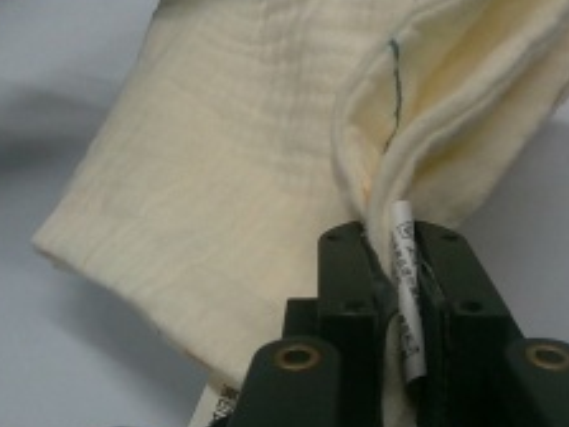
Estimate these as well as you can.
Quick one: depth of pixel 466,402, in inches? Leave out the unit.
2.9
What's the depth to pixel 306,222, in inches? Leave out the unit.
4.9
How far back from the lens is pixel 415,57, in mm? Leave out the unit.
113
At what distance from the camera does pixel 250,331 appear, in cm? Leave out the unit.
11.0
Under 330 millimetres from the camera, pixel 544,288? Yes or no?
yes
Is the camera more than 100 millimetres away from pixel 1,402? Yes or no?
yes
